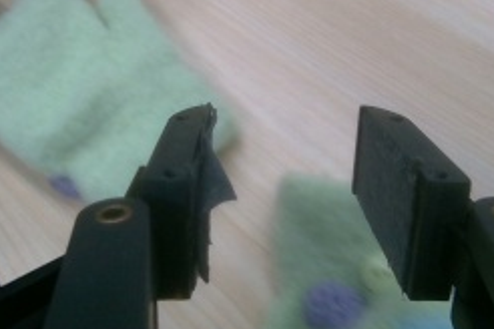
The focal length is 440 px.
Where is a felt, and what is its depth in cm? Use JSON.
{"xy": [71, 81], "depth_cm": 16.6}
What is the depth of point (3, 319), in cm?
6.0
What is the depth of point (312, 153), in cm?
16.6
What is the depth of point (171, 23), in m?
0.200
